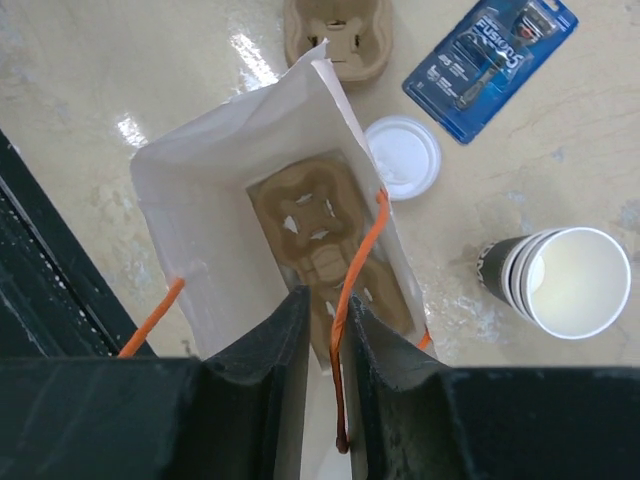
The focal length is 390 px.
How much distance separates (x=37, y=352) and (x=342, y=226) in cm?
38.6

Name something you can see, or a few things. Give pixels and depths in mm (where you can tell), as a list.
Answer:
- open paper bag [215, 200]
- loose white lid [402, 154]: 438 mm
- pulp carrier [325, 235]: 389 mm
- orange handle [345, 301]

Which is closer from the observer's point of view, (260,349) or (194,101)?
(260,349)

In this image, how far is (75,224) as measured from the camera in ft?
1.492

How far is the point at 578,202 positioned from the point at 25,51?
0.665 metres

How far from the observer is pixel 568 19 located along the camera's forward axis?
449mm

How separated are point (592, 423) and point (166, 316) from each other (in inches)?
18.99

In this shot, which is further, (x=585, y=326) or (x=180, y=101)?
(x=180, y=101)

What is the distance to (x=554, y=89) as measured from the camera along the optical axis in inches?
17.83

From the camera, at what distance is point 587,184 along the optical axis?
457mm

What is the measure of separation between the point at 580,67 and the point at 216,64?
0.422 meters

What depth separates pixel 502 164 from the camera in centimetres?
45.5

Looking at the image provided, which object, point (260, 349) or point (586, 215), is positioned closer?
point (260, 349)

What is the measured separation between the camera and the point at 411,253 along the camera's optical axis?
459mm

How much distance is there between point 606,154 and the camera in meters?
0.456

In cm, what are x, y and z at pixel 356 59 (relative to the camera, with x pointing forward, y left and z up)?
(41.6, -3.0, 19.8)

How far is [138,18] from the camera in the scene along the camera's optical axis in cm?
44.8

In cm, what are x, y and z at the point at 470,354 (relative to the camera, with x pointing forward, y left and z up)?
(46.2, -16.8, -12.8)
